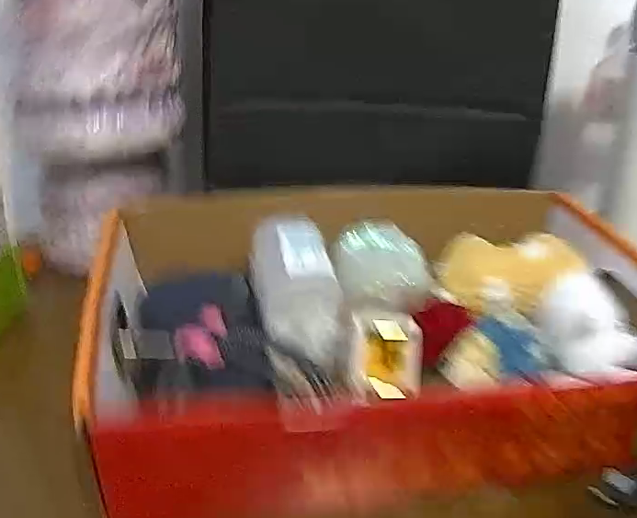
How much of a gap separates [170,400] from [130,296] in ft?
0.343

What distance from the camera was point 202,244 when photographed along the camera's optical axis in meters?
0.459

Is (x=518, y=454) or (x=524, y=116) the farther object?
(x=524, y=116)

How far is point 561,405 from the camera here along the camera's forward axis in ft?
0.941

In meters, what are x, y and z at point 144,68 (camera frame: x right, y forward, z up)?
(-0.117, 0.446, 0.131)

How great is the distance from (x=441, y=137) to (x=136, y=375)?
0.289 metres

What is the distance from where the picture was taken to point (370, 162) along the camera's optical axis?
505 mm

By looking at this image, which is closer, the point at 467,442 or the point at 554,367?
the point at 467,442

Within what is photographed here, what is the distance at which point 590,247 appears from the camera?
0.451 meters

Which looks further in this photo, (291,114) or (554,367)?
(291,114)

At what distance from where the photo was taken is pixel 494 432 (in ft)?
0.939

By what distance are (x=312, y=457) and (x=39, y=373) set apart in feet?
0.666

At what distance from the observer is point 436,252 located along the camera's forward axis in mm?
500

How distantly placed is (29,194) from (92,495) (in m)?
0.332

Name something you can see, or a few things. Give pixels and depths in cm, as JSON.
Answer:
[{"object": "white charger", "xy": [392, 351], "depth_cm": 34.6}, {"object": "orange cardboard box", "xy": [411, 462], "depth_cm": 28.4}]

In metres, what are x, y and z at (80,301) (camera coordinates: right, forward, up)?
(-0.167, 0.464, -0.026)

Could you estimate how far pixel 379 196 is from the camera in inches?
18.65

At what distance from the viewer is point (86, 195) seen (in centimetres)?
47.5
